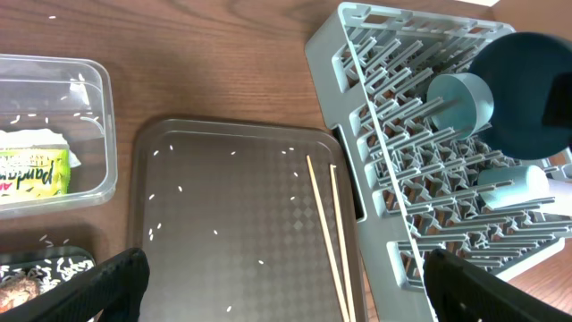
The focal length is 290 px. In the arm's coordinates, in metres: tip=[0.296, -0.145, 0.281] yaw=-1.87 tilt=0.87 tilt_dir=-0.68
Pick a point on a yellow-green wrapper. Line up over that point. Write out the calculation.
Yellow-green wrapper: pixel (34, 168)
Going straight down, the gripper lands at: (187, 261)
Error right in the image: about -0.156 m
Error up in the image: about 0.083 m
Image right, in the arm's axes = (cos(yaw), sin(yaw)) = (cos(-1.87), sin(-1.87)) = (-0.295, -0.956)
Image up, in the arm's axes = (-sin(yaw), cos(yaw)) = (0.956, -0.295)
Move = error right * image right + error up * image up = -0.156 * (-0.295, -0.956) + 0.083 * (0.956, -0.295) = (0.125, 0.125) m
Goal = tip + move = (0.296, -0.145) + (0.125, 0.125) = (0.421, -0.020) m
Length of the move = sqrt(0.125^2 + 0.125^2) = 0.177 m
Lined up already (within 0.02 m)? 0.177 >= 0.02, so no
